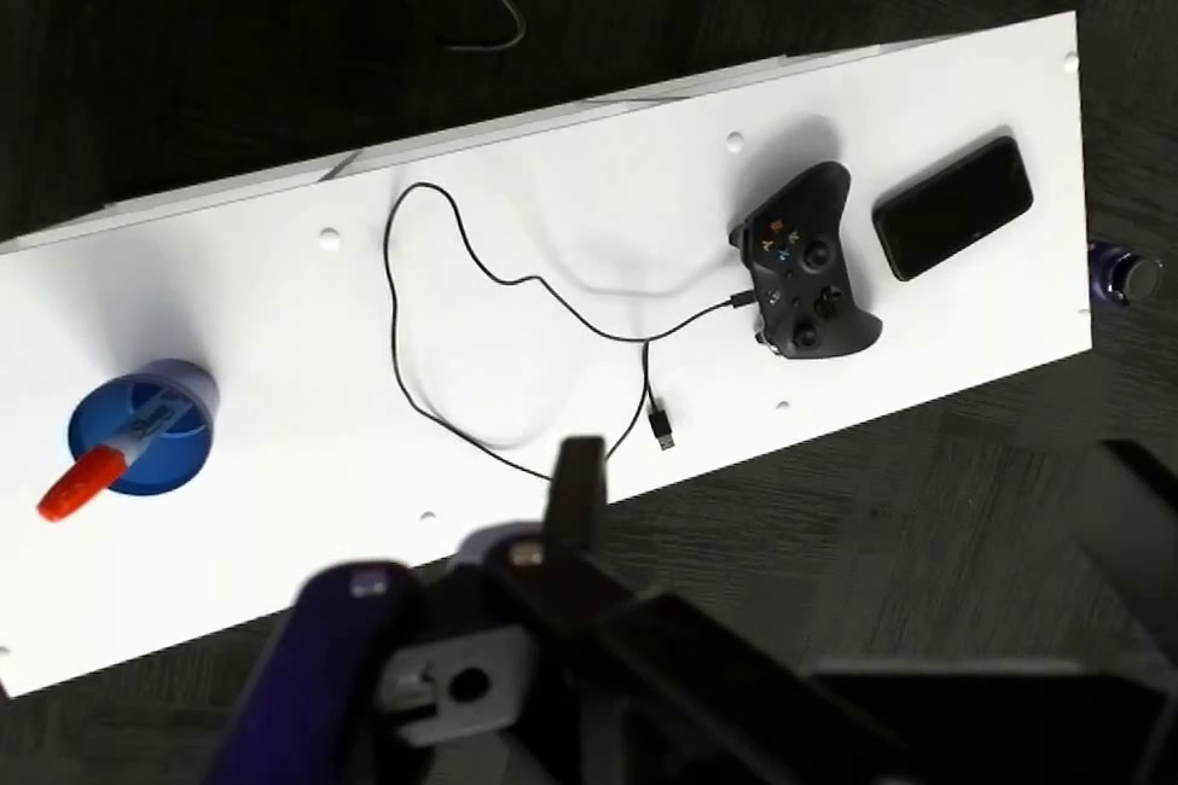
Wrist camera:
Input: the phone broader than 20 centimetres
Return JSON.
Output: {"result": false}
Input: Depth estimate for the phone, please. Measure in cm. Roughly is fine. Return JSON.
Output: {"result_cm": 74}
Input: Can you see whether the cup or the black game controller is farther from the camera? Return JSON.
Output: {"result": "black game controller"}
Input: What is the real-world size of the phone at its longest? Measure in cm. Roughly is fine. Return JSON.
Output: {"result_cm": 14}
